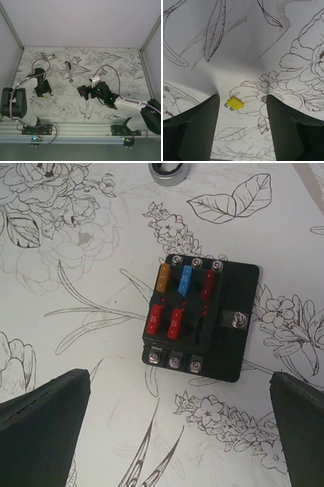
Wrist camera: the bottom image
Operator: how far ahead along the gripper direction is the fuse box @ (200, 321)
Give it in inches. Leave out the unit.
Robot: 2.5
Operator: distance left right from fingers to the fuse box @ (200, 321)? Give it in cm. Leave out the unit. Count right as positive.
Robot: 1.6
